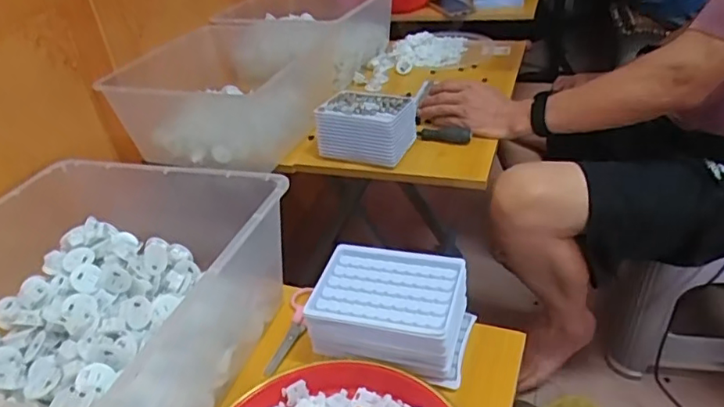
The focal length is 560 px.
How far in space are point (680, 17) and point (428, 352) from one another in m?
1.631

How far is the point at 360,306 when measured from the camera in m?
0.501

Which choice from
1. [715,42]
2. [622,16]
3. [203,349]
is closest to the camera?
[203,349]

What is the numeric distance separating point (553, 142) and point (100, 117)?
26.99 inches

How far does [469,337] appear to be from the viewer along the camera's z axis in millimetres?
544

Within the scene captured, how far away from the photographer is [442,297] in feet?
1.645

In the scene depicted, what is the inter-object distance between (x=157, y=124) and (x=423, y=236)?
70.4 centimetres

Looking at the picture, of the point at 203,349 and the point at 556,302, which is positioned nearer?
the point at 203,349

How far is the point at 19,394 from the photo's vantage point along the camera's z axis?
0.508 m

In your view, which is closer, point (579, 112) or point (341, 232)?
point (579, 112)

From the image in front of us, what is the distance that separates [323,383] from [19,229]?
0.425 metres

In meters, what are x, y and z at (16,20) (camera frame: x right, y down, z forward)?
(-0.427, -0.226, 0.692)

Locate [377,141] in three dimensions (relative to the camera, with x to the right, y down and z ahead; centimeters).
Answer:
(2.2, -8.9, 80.2)

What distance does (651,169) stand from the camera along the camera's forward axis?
30.48 inches

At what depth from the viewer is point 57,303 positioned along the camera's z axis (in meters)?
0.568

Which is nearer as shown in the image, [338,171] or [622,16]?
[338,171]

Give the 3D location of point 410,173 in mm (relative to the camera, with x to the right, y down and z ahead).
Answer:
(70, -43, 802)

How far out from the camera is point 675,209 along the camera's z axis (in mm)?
772

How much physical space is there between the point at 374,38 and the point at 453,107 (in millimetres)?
301

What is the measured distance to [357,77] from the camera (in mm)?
1061

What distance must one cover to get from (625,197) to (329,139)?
417 millimetres

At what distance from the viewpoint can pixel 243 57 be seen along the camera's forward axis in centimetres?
105.2

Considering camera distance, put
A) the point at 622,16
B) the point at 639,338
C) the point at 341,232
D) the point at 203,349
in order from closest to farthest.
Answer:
the point at 203,349 → the point at 639,338 → the point at 341,232 → the point at 622,16
